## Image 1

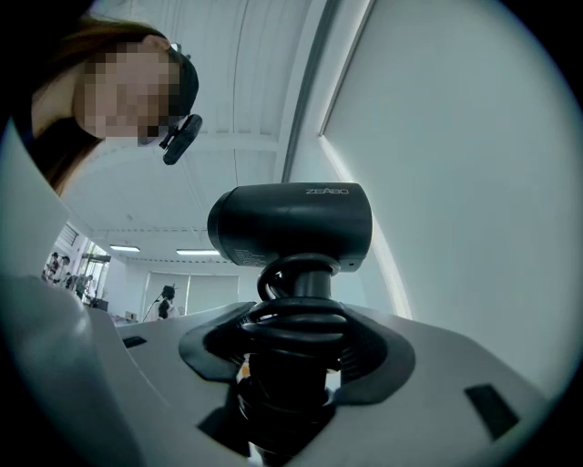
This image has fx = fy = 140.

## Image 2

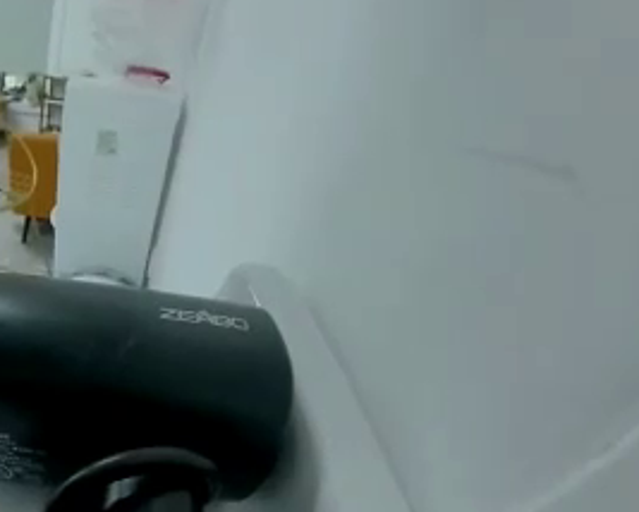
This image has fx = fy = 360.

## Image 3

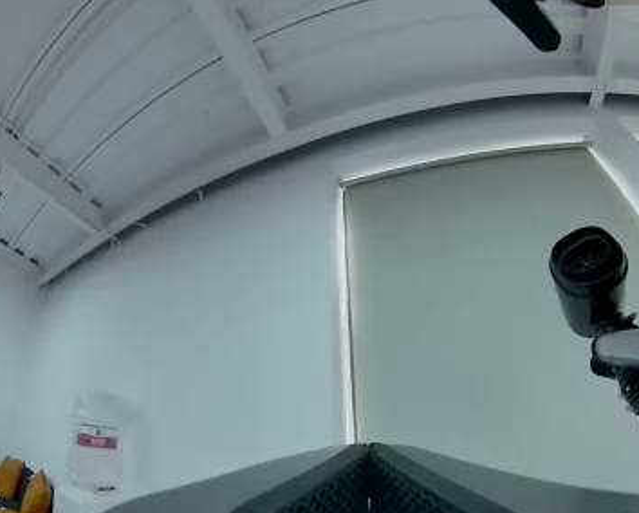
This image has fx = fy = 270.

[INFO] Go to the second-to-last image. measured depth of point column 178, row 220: 0.84 metres
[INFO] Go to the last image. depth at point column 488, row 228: 1.30 metres
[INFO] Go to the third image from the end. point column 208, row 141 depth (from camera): 1.31 metres
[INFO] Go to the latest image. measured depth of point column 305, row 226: 1.65 metres
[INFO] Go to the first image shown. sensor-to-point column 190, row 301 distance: 4.22 metres
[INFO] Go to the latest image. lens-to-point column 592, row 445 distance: 0.56 metres
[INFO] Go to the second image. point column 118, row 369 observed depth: 0.13 metres
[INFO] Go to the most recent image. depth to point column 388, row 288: 1.32 metres
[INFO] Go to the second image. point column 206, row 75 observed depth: 0.82 metres
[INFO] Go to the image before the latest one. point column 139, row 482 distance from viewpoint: 0.09 metres
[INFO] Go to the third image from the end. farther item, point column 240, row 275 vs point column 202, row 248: point column 240, row 275
